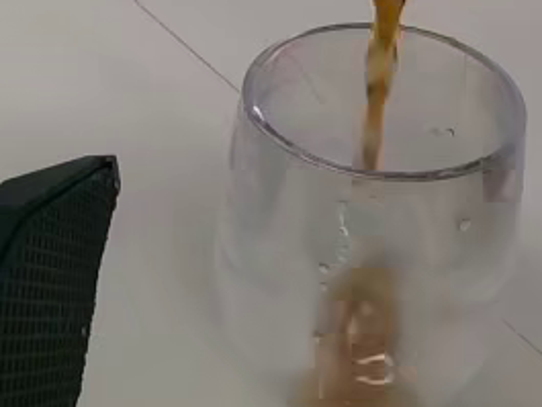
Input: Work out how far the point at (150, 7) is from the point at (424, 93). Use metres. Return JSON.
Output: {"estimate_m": 0.396}
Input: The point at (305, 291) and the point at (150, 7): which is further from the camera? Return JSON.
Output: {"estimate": "point at (150, 7)"}
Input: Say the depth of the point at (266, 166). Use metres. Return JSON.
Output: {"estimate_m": 0.156}
